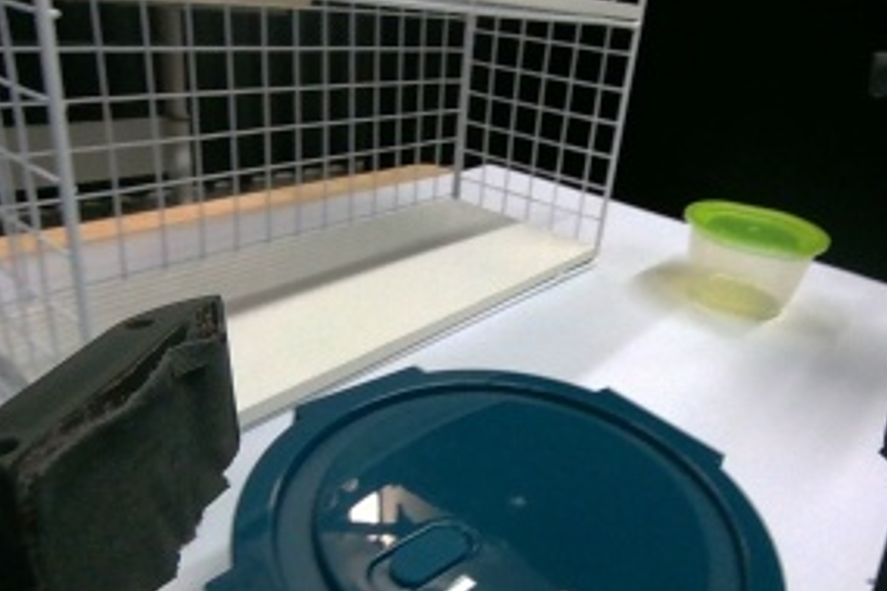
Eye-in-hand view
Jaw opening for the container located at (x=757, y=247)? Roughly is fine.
Somewhere near 8 centimeters.
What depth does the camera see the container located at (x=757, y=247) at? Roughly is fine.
I'd estimate 46 centimeters.
